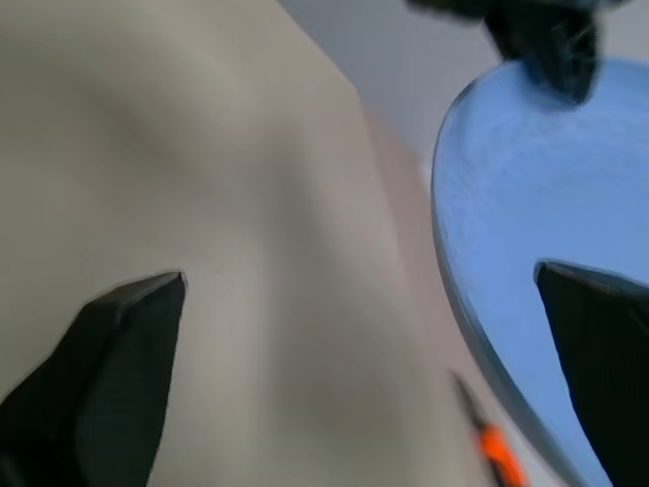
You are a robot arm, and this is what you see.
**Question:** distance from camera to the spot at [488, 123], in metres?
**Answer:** The spot at [488, 123] sits about 0.209 metres away.

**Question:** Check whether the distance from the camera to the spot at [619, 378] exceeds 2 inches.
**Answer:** yes

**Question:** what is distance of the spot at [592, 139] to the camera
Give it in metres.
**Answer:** That's 0.229 metres.

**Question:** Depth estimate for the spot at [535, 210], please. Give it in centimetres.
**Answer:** Roughly 20.1 centimetres.

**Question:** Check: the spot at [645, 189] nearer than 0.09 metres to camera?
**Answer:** no

